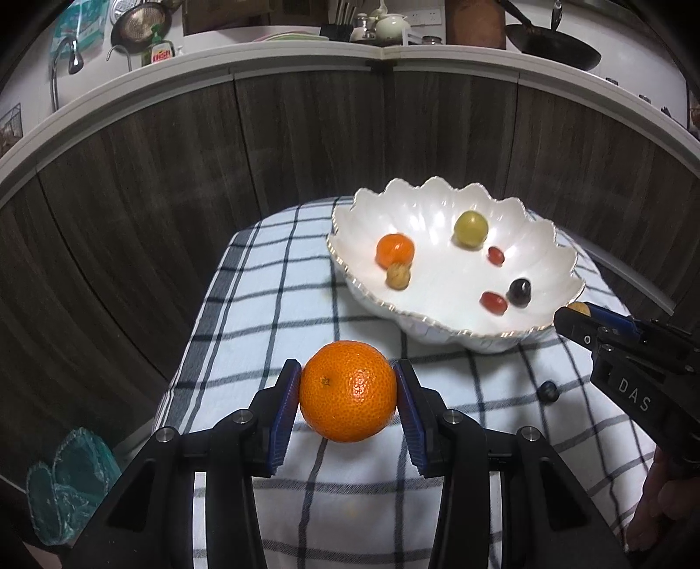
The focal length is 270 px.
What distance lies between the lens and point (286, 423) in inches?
3.24

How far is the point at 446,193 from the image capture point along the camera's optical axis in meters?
0.351

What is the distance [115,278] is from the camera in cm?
36.6

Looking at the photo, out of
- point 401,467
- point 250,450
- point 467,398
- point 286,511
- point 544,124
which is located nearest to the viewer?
point 250,450

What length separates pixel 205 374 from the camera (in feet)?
0.721

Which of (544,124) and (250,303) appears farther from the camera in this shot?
(544,124)

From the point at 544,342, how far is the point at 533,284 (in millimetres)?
75

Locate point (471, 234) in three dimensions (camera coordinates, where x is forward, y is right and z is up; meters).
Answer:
(0.310, 0.159, 0.081)

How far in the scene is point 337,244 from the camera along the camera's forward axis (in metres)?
0.260

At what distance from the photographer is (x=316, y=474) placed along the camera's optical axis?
0.516 ft

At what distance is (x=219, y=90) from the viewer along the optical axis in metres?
0.342

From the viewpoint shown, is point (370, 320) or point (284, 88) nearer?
point (370, 320)

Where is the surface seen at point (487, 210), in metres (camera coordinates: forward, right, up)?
(0.332, 0.201, 0.125)

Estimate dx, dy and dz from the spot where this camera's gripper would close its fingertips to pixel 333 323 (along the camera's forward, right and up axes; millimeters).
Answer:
(130, -12, 10)

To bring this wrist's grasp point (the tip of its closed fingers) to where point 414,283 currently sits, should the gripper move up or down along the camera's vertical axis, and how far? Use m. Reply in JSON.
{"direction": "up", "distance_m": 0.050}

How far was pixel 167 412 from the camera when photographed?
187 mm

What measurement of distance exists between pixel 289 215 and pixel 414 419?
41.5 centimetres

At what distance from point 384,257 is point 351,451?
200 millimetres

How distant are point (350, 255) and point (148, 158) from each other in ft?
1.299

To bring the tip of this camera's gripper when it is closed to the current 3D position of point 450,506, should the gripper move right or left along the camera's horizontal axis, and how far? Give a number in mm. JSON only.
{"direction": "right", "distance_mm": 23}

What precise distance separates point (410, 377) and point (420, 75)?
745 millimetres

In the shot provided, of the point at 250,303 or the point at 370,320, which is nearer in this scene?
the point at 370,320

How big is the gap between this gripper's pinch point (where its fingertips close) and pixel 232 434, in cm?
7.4

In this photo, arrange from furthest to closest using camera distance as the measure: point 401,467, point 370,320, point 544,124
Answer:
point 544,124 > point 370,320 > point 401,467

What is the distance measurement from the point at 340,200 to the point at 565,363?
16.98 inches

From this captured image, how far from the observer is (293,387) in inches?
3.86

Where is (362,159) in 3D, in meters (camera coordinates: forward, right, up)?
(0.698, 0.047, 0.394)
